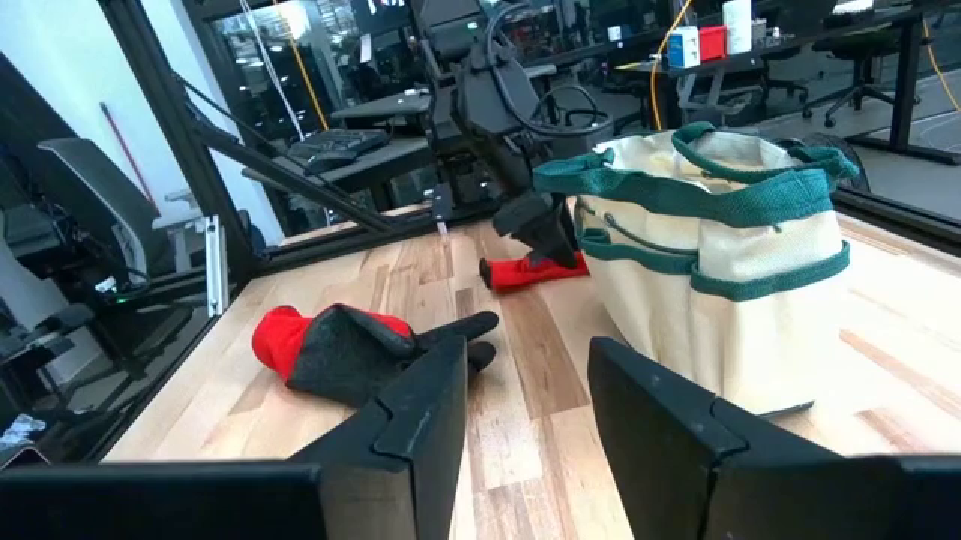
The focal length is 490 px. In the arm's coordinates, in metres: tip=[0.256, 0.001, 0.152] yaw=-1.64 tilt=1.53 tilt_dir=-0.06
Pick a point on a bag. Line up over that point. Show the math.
Bag: pixel (715, 248)
Where the gripper would land: below the picture
Offset right in the picture ≈ 0.092 m
Offset up in the picture ≈ 0.126 m
Picture right, in the arm's axes = (cos(yaw), sin(yaw)) = (cos(-1.64), sin(-1.64)) = (-0.069, -0.998)
Picture up, in the arm's axes = (-sin(yaw), cos(yaw)) = (0.998, -0.069)
Move = offset right × picture right + offset up × picture up = 0.092 × (-0.069, -0.998) + 0.126 × (0.998, -0.069) = (0.119, -0.101) m
New position = tip + move = (0.256, 0.001) + (0.119, -0.101) = (0.375, -0.100) m
Distance to move = √(0.119² + (-0.101)²) = 0.156 m
Already lined up (within 0.02 m)? 0.156 ≥ 0.02, so no
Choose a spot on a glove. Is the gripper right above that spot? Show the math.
Glove: pixel (338, 353)
Where the gripper would land: below the picture
Offset right in the picture ≈ -0.176 m
Offset up in the picture ≈ 0.267 m
Picture right, in the arm's axes = (cos(yaw), sin(yaw)) = (cos(-1.64), sin(-1.64)) = (-0.069, -0.998)
Picture up, in the arm's axes = (-sin(yaw), cos(yaw)) = (0.998, -0.069)
Move = offset right × picture right + offset up × picture up = -0.176 × (-0.069, -0.998) + 0.267 × (0.998, -0.069) = (0.279, 0.157) m
New position = tip + move = (0.256, 0.001) + (0.279, 0.157) = (0.535, 0.158) m
Distance to move = √(0.279² + 0.157²) = 0.320 m
Lined up (within 0.02 m)? 0.320 ≥ 0.02, so no
